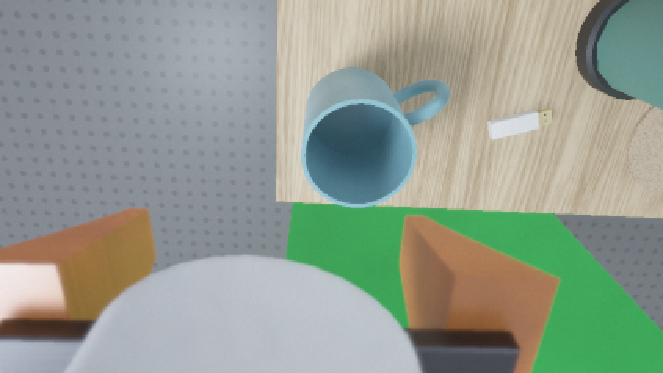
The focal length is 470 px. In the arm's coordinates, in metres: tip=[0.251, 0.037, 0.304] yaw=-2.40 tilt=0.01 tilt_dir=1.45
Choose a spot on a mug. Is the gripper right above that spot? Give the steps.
Mug: at (362, 135)
Where the gripper would land: (305, 62)
Gap right in the image ≈ 0.051 m
Gap up in the image ≈ -0.061 m
Image right, in the arm's axes = (cos(yaw), sin(yaw)) = (cos(-2.40), sin(-2.40)) = (-0.737, -0.675)
Image up, in the arm's axes = (-sin(yaw), cos(yaw)) = (0.675, -0.737)
Move = gap right · image right + gap up · image up = 0.051 · (-0.737, -0.675) + (-0.061) · (0.675, -0.737) = (-0.079, 0.011) m
Goal = tip + move = (0.251, 0.037) + (-0.079, 0.011) = (0.172, 0.048) m
Length of the move = √((-0.079)² + 0.011²) = 0.080 m
Lined up (within 0.02 m)? 0.080 ≥ 0.02, so no
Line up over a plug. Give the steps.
Plug: at (518, 123)
Where the gripper would land: (305, 62)
Gap right in the image ≈ 0.181 m
Gap up in the image ≈ -0.044 m
Image right, in the arm's axes = (cos(yaw), sin(yaw)) = (cos(-2.40), sin(-2.40)) = (-0.737, -0.675)
Image up, in the arm's axes = (-sin(yaw), cos(yaw)) = (0.675, -0.737)
Move = gap right · image right + gap up · image up = 0.181 · (-0.737, -0.675) + (-0.044) · (0.675, -0.737) = (-0.163, -0.090) m
Goal = tip + move = (0.251, 0.037) + (-0.163, -0.090) = (0.088, -0.053) m
Length of the move = √((-0.163)² + (-0.090)²) = 0.186 m
Lined up to begin with (within 0.02 m)? 0.186 ≥ 0.02, so no
